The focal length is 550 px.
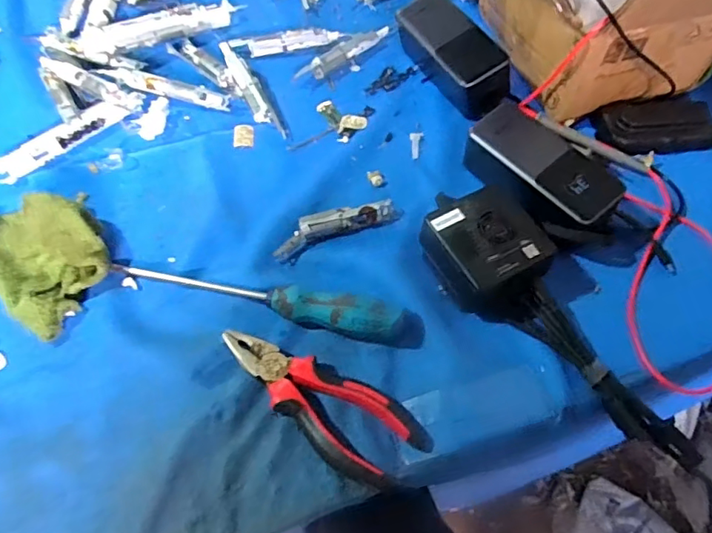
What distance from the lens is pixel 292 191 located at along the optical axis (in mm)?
490

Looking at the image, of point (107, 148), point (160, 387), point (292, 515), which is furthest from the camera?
point (107, 148)

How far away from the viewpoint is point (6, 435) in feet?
1.251

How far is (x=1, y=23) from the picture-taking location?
0.598 metres

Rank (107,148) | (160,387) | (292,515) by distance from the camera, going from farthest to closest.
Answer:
(107,148) > (160,387) > (292,515)

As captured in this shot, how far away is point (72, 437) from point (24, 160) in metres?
0.268

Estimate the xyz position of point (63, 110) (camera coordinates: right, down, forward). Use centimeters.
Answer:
(-27.3, -14.6, 51.6)

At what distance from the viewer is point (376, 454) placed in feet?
1.223

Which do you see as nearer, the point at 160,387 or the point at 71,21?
the point at 160,387

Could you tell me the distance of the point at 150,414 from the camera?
38.4 cm

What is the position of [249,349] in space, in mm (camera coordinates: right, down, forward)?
(-77, 60, 398)

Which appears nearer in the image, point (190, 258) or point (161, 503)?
point (161, 503)

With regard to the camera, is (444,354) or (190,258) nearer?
(444,354)

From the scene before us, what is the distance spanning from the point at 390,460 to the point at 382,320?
0.097 metres

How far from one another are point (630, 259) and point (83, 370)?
1.415 ft

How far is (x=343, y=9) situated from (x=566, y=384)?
0.469m

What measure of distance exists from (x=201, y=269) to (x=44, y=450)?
0.164m

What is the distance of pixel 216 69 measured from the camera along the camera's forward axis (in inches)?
21.57

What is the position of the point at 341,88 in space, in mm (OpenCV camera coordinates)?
(-15, -181, 555)

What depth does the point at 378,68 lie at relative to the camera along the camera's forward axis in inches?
22.36

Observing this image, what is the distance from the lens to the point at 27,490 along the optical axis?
1.187ft

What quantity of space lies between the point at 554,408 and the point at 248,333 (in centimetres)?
22.8

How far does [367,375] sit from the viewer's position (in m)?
0.400
